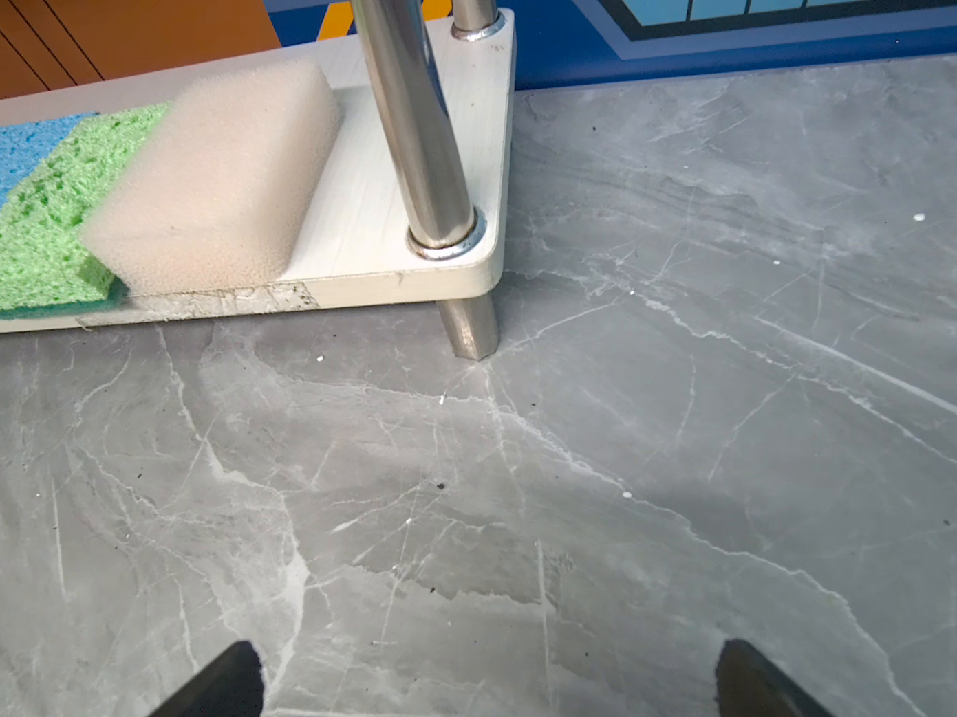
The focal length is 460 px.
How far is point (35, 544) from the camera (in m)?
0.218
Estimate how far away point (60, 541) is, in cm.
21.6
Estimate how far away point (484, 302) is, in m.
0.198
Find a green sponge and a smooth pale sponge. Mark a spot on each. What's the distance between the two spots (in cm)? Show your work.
Green sponge: at (28, 265), depth ≈ 18.1 cm
Smooth pale sponge: at (197, 218), depth ≈ 16.5 cm
Difference in the image plane ≈ 7.7 cm
Depth difference = 18.1 − 16.5 = 1.6 cm
Distance = √(difference in the image plane² + depth difference²) = √(7.7² + 1.6²) = 7.9 cm
